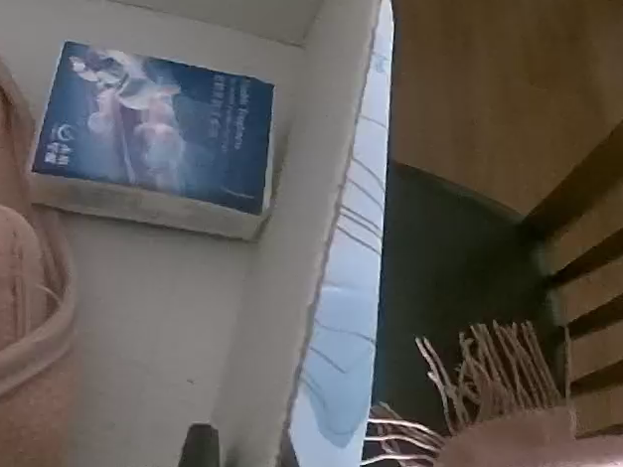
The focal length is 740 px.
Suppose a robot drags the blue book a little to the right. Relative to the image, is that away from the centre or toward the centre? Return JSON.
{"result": "toward the centre"}
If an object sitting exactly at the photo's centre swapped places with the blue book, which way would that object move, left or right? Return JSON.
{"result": "left"}
